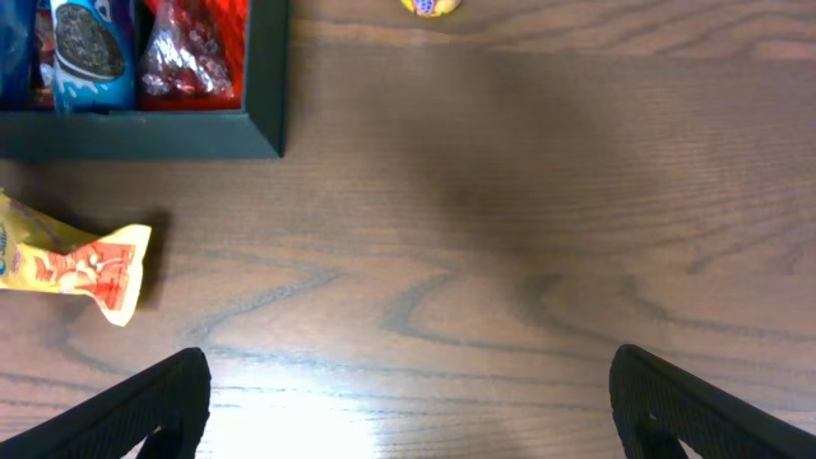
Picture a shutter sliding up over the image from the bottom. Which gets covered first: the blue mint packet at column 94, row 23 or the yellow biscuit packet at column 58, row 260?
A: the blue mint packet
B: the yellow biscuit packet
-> B
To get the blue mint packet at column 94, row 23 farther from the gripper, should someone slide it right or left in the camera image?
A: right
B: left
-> B
